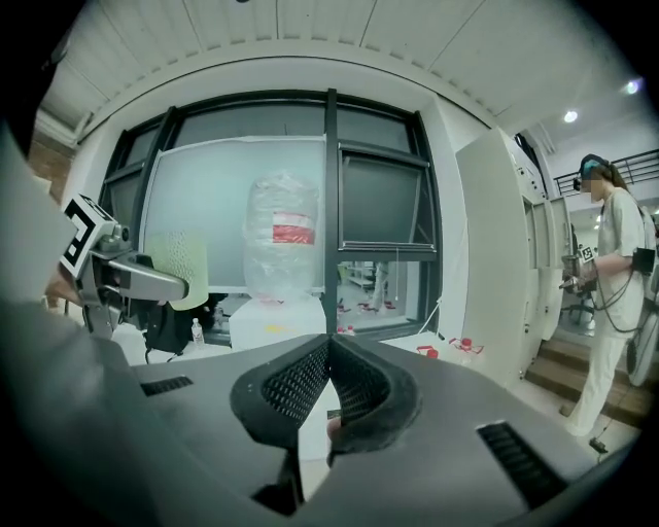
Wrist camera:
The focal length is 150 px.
(1) Does point (351, 283) fall at a range of less than 200cm from the camera? Answer yes or no.
Solution: Yes
(2) What is the distance between the camera and point (371, 141), in centimeters? Round it. Reply in plain English.
Solution: I'd estimate 128cm.
(3) How far is point (394, 174) from point (387, 309), in centimeters? Round it. Reply in plain English.
Solution: Approximately 125cm.
(4) distance camera point (336, 225)
(Unit: centimeters) Round it. Reply in plain English.
Solution: 106cm from the camera.
(5) Depth of point (387, 309) from the viewer, in centimeters? Round it. Reply in plain English.
Solution: Maybe 139cm.
(6) What distance is there between point (336, 225) and point (273, 286), in centimeters? Round it. Reply in plain English.
Solution: Roughly 71cm in a straight line.
